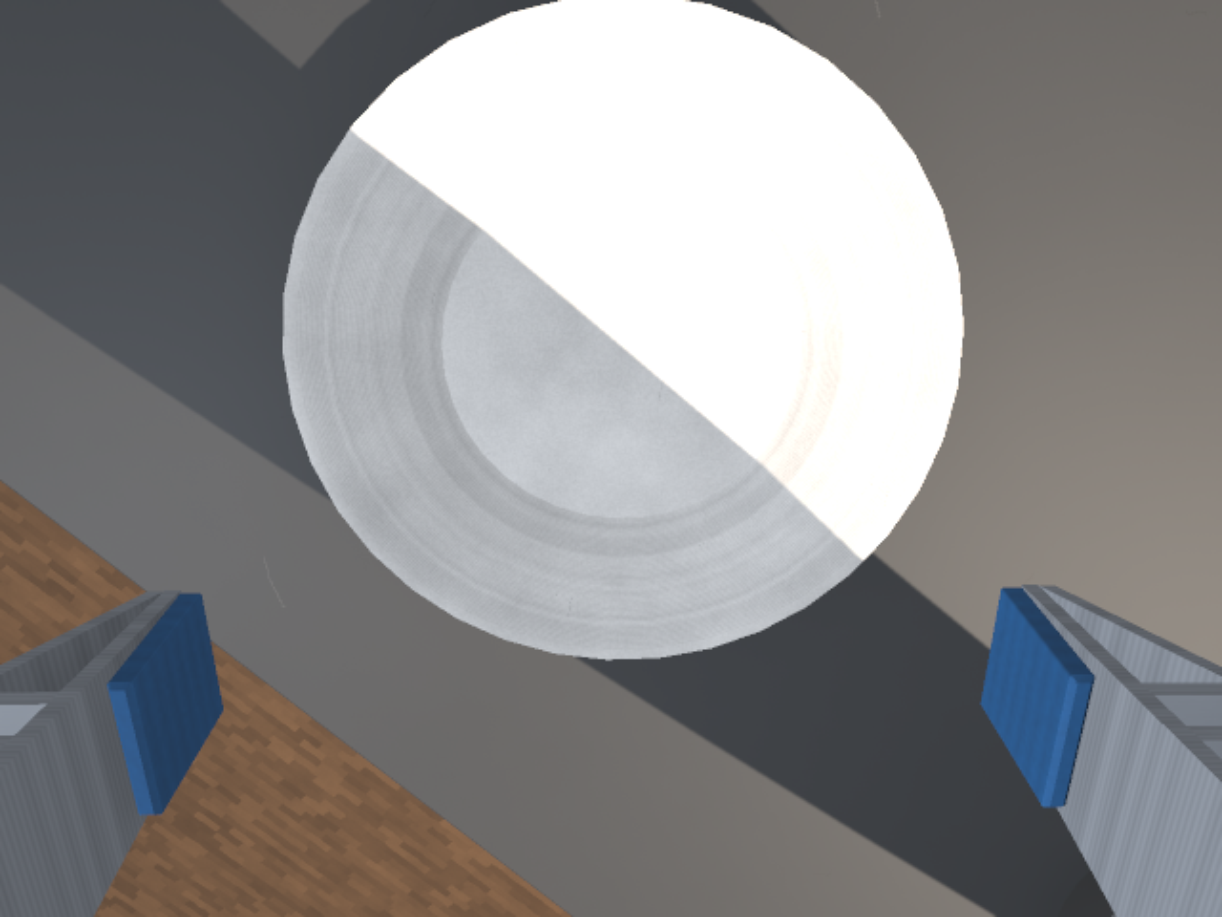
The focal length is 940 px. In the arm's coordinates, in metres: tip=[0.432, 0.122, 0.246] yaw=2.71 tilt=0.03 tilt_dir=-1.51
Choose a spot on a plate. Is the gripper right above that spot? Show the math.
Plate: at (623, 327)
Where the gripper would land: (609, 312)
Gap right in the picture ≈ 0.004 m
Gap up in the picture ≈ -0.005 m
Picture right, in the arm's axes = (cos(yaw), sin(yaw)) = (cos(2.71), sin(2.71)) = (-0.908, 0.418)
Picture up, in the arm's axes = (-sin(yaw), cos(yaw)) = (-0.418, -0.908)
Move = gap right × picture right + gap up × picture up = 0.004 × (-0.908, 0.418) + (-0.005) × (-0.418, -0.908) = (-0.002, 0.006) m
Goal = tip + move = (0.432, 0.122) + (-0.002, 0.006) = (0.430, 0.128) m
Length of the move = √((-0.002)² + 0.006²) = 0.006 m
Lined up (within 0.02 m)? 0.006 < 0.02, so yes
